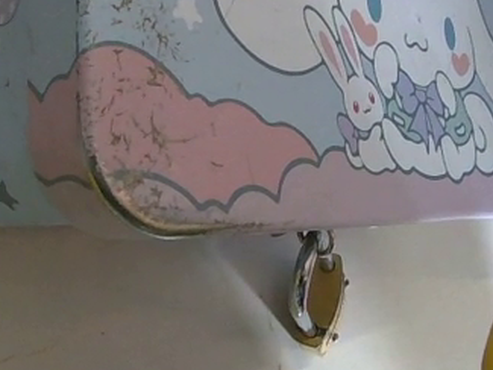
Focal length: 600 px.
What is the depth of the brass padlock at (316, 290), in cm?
19.2
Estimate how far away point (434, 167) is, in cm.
13.3
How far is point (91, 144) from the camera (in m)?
0.074
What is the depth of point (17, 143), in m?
0.089
